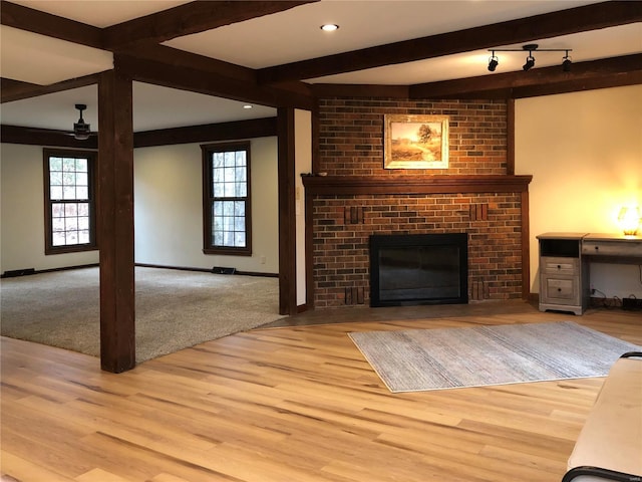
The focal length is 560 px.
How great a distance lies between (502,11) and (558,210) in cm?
312

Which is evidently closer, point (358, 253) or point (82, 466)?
point (82, 466)

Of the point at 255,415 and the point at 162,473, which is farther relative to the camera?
the point at 255,415

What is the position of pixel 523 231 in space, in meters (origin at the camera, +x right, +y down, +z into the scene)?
(2.31, -0.11, 6.36)

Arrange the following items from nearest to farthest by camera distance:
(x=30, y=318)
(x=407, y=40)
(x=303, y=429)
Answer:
1. (x=303, y=429)
2. (x=407, y=40)
3. (x=30, y=318)

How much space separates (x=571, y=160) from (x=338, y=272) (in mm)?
2828

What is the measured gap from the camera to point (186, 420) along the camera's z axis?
10.1 feet

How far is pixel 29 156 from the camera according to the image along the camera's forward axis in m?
9.04

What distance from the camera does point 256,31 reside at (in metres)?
3.97

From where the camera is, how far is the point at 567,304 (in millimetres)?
5633

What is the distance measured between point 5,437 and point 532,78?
512 centimetres

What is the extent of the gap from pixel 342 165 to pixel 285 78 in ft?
4.52

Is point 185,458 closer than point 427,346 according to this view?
Yes

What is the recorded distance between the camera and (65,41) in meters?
3.57

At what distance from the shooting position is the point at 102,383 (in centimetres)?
372

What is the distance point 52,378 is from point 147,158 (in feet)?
21.7

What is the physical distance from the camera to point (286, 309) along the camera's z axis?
228 inches

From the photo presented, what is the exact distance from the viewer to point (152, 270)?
377 inches

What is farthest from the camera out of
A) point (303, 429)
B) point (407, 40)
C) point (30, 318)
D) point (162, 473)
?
point (30, 318)

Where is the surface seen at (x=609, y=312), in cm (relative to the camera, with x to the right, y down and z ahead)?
(294, 73, 569)

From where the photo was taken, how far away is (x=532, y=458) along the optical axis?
8.41 ft

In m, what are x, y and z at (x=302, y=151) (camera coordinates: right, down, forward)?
(-0.19, -0.94, 5.85)

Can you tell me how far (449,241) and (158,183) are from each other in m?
5.67
